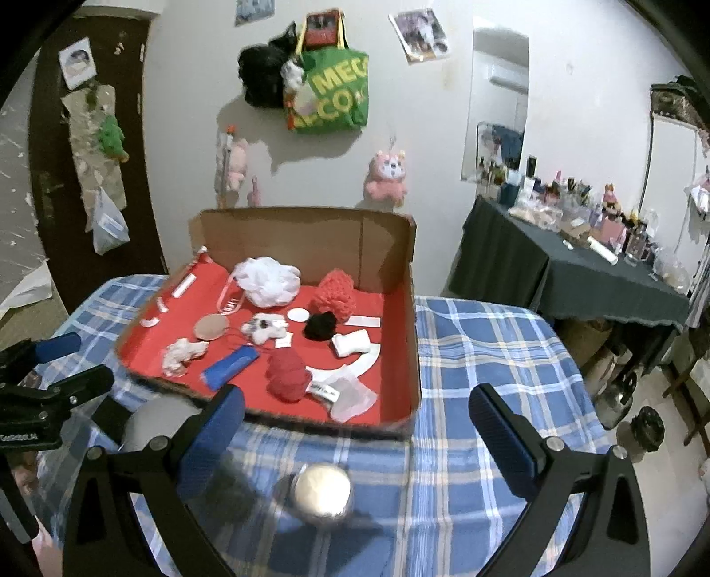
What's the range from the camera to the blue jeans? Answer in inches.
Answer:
not in view
The green bag — depth? Answer in inches.
Answer:
31.4
What distance is pixel [380, 477] from the camera at? Answer in inches.
Answer:
8.5
Quick one: pixel [414, 379] nearer the lens than pixel [190, 244]?
Answer:
yes
